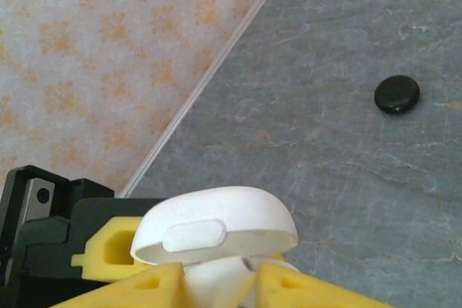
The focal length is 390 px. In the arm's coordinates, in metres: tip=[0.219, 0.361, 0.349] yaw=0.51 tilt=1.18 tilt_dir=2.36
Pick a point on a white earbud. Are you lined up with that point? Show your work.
White earbud: pixel (221, 283)
Where the gripper would land if lowered straight down: (221, 281)
Gap right in the picture ≈ 0.001 m
Gap up in the picture ≈ 0.000 m
Picture right, in the arm's axes = (cos(yaw), sin(yaw)) = (cos(0.51), sin(0.51)) = (0.873, 0.488)
Picture up, in the arm's axes = (-sin(yaw), cos(yaw)) = (-0.488, 0.873)
Move = gap right × picture right + gap up × picture up = 0.001 × (0.873, 0.488) + 0.000 × (-0.488, 0.873) = (0.001, 0.000) m
Target = tip + move = (0.219, 0.361) + (0.001, 0.000) = (0.220, 0.361) m
Distance to move = √(0.001² + 0.000²) = 0.001 m
Lined up (within 0.02 m)? 0.001 < 0.02, so yes
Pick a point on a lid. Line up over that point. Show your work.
Lid: pixel (216, 224)
Where the gripper would land if lowered straight down: (221, 281)
Gap right in the picture ≈ 0.003 m
Gap up in the picture ≈ 0.012 m
Picture right, in the arm's axes = (cos(yaw), sin(yaw)) = (cos(0.51), sin(0.51)) = (0.873, 0.488)
Picture up, in the arm's axes = (-sin(yaw), cos(yaw)) = (-0.488, 0.873)
Move = gap right × picture right + gap up × picture up = 0.003 × (0.873, 0.488) + 0.012 × (-0.488, 0.873) = (-0.003, 0.012) m
Target = tip + move = (0.219, 0.361) + (-0.003, 0.012) = (0.216, 0.373) m
Distance to move = √((-0.003)² + 0.012²) = 0.012 m
Lined up to begin with (within 0.02 m)? 0.012 < 0.02, so yes
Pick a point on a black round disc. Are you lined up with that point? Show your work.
Black round disc: pixel (396, 93)
Where the gripper would land if lowered straight down: (221, 281)
Gap right in the picture ≈ 0.041 m
Gap up in the picture ≈ 0.277 m
Picture right, in the arm's axes = (cos(yaw), sin(yaw)) = (cos(0.51), sin(0.51)) = (0.873, 0.488)
Picture up, in the arm's axes = (-sin(yaw), cos(yaw)) = (-0.488, 0.873)
Move = gap right × picture right + gap up × picture up = 0.041 × (0.873, 0.488) + 0.277 × (-0.488, 0.873) = (-0.099, 0.262) m
Target = tip + move = (0.219, 0.361) + (-0.099, 0.262) = (0.120, 0.623) m
Distance to move = √((-0.099)² + 0.262²) = 0.280 m
Lined up (within 0.02 m)? 0.280 ≥ 0.02, so no
